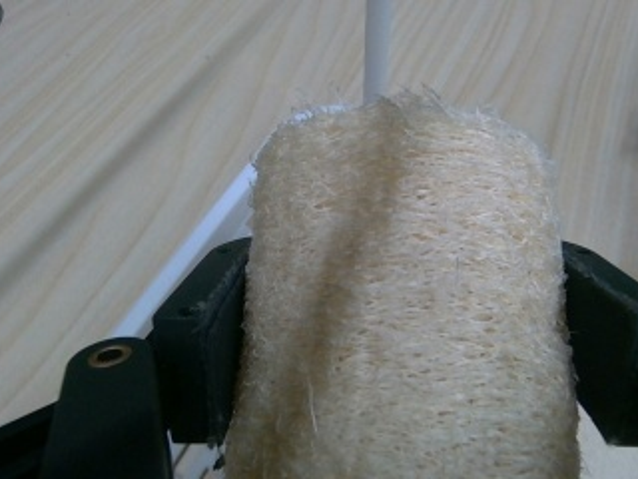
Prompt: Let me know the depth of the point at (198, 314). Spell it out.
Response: sixty-nine millimetres

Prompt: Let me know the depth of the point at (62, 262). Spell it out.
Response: one hundred seventy-one millimetres

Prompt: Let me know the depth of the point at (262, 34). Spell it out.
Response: two hundred twenty-two millimetres

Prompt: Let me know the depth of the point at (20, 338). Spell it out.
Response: one hundred fifty-eight millimetres

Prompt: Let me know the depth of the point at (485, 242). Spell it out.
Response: sixty-eight millimetres

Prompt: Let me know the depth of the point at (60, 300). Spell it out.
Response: one hundred sixty-four millimetres

